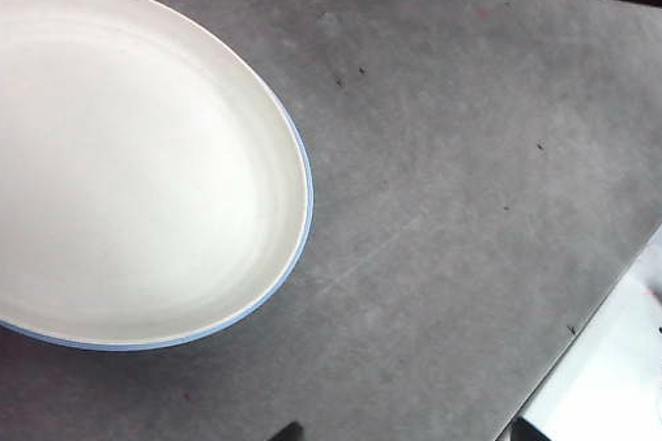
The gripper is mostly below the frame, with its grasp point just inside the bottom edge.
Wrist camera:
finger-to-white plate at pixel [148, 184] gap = 25.9 cm
